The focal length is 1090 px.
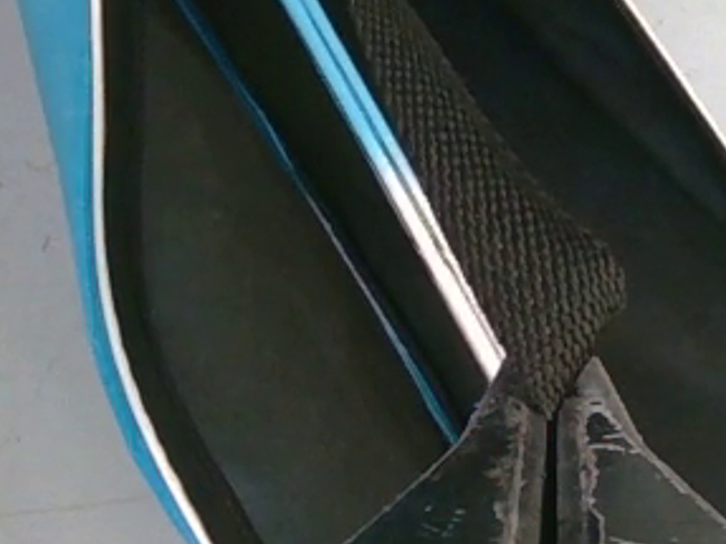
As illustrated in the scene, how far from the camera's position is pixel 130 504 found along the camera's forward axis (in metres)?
0.514

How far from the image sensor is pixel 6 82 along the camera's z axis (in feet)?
1.771

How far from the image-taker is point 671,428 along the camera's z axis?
38.9 cm

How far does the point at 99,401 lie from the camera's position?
1.705ft

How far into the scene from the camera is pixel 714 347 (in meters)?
0.388

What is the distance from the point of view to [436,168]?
0.148m

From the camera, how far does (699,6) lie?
0.441 metres
